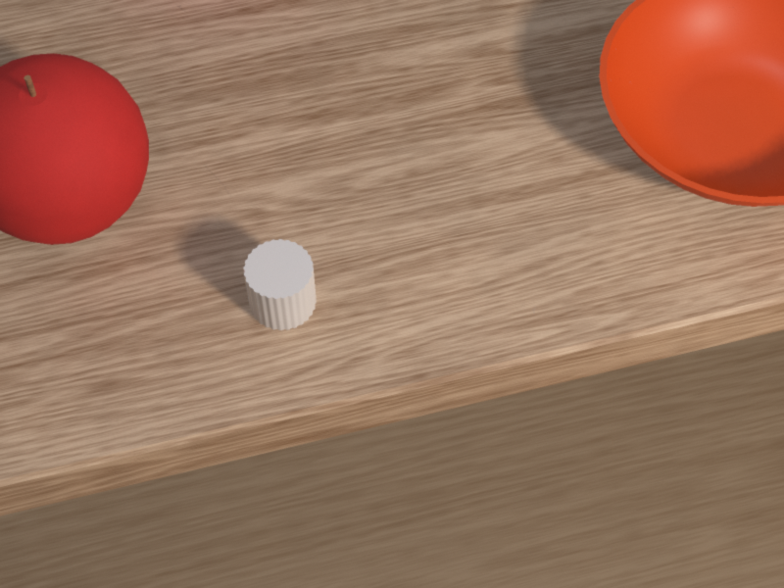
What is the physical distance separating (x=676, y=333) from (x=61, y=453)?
253mm

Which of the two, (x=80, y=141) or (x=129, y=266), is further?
(x=129, y=266)

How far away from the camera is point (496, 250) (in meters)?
0.605

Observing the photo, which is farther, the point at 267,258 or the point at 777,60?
the point at 777,60

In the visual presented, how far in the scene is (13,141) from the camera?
550 mm

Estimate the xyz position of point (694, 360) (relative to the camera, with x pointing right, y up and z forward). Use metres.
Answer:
(0.273, -0.060, 1.297)

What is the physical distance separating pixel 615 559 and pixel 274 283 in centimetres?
71.3

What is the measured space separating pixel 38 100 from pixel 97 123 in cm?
2.4

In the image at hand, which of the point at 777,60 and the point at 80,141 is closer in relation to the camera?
the point at 80,141

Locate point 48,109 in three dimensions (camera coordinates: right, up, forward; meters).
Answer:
(-0.133, 0.071, 0.553)

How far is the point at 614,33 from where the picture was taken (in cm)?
62.2

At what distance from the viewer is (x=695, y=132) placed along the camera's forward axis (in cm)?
63.1

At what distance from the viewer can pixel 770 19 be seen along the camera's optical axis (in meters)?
0.646

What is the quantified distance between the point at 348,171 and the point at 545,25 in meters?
0.122

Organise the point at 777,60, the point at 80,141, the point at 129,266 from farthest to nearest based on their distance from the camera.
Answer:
the point at 777,60 > the point at 129,266 > the point at 80,141

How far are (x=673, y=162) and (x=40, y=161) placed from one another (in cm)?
26.6

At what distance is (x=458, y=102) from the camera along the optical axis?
64.5cm

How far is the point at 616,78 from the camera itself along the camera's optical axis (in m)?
0.623

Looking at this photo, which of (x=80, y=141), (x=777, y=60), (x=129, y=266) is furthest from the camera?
(x=777, y=60)

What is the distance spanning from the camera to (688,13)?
64.6 centimetres

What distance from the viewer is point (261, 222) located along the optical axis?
2.008 ft

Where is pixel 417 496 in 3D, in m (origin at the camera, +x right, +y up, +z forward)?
(0.022, -0.174, 1.230)

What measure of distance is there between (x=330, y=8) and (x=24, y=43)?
0.143 meters
